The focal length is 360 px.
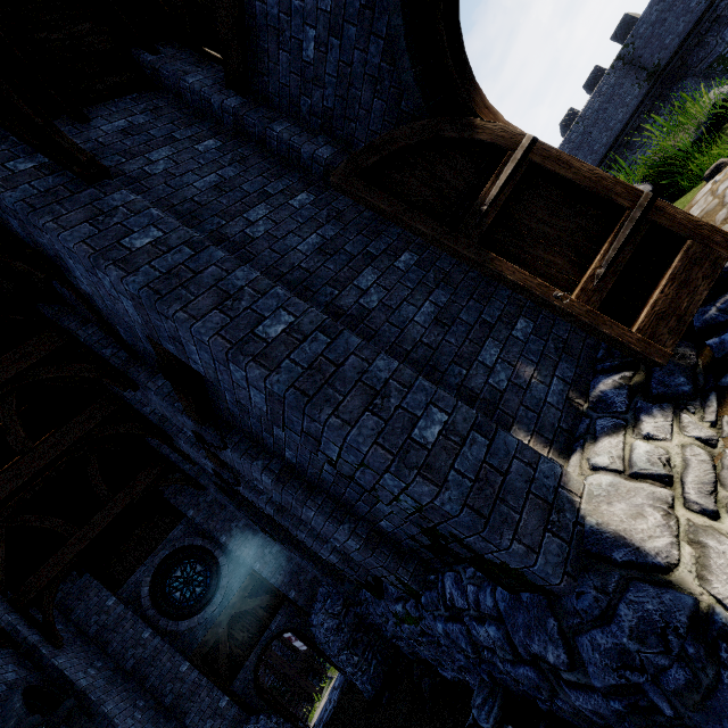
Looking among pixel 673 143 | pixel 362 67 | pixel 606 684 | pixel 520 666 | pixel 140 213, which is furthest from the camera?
pixel 673 143

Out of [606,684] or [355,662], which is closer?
[606,684]

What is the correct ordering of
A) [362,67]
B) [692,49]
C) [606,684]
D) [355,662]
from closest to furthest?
[606,684] < [362,67] < [355,662] < [692,49]

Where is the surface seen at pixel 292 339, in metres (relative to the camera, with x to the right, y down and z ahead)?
(-0.58, -0.20, 2.96)

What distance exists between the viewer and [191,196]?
4.09 meters

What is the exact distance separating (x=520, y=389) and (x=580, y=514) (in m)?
1.22

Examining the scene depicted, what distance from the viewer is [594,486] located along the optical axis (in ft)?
9.12

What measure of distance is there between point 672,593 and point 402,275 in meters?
3.31

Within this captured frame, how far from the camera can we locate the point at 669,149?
665cm

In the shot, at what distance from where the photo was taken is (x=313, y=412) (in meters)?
2.66

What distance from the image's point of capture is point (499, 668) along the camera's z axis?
348cm

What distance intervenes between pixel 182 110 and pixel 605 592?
6871 millimetres

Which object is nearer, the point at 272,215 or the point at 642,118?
the point at 272,215

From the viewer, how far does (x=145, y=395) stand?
591cm

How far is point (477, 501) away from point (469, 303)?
2.24 m

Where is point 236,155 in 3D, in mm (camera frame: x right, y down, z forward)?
(-1642, -2679, 4672)

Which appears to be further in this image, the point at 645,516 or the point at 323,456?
the point at 323,456

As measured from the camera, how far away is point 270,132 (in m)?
4.68

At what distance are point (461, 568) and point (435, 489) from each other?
2.03 metres

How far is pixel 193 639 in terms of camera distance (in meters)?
11.1

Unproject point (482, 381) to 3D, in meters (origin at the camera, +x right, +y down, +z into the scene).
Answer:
(1.13, 0.17, 3.47)

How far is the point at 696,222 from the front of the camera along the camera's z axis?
322 cm

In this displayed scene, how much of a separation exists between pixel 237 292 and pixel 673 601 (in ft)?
11.9
